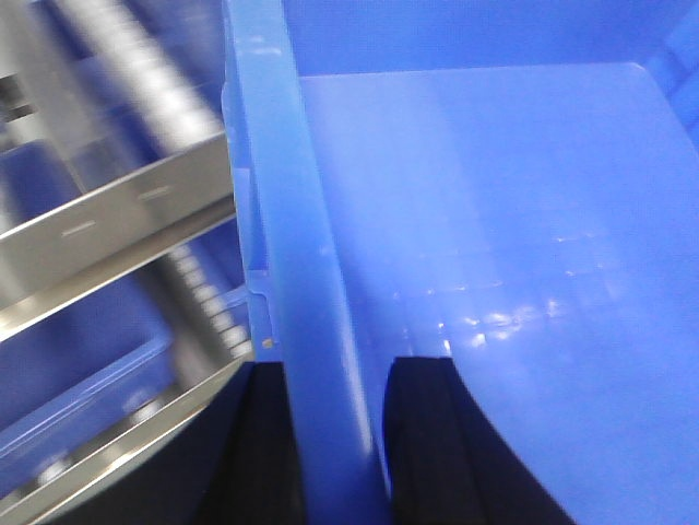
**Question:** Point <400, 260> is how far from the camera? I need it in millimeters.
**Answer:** Roughly 301 mm from the viewpoint.

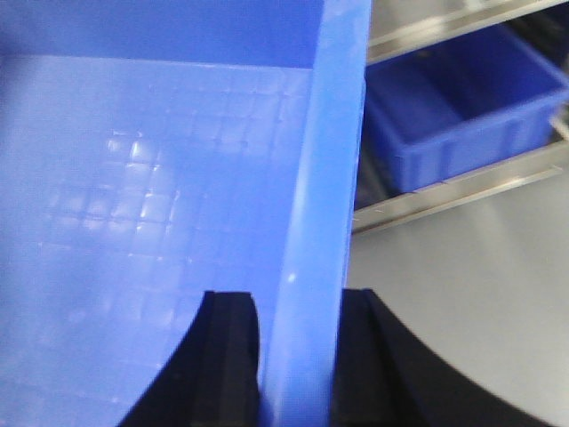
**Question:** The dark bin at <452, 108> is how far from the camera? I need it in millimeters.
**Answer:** Roughly 1177 mm from the viewpoint.

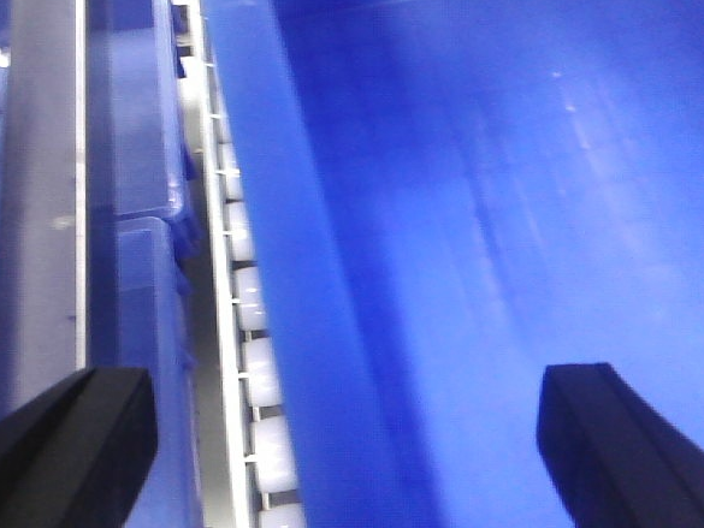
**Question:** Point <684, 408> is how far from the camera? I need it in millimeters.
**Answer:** Roughly 262 mm from the viewpoint.

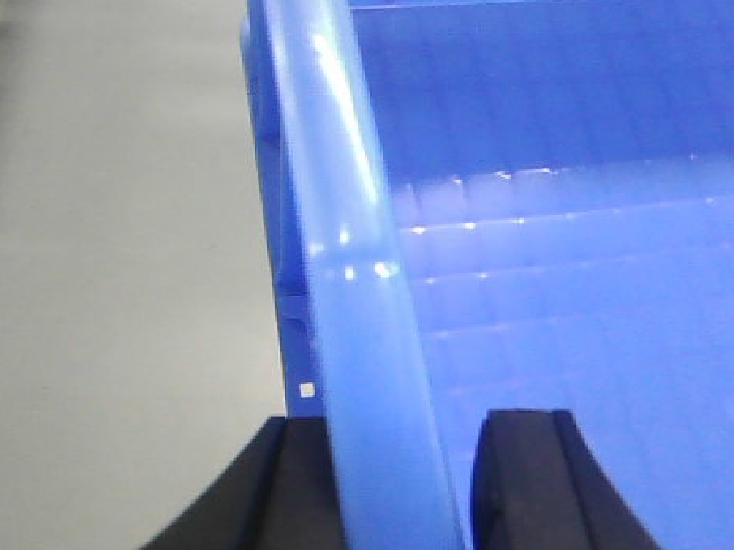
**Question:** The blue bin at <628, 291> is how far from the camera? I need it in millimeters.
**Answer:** Roughly 294 mm from the viewpoint.

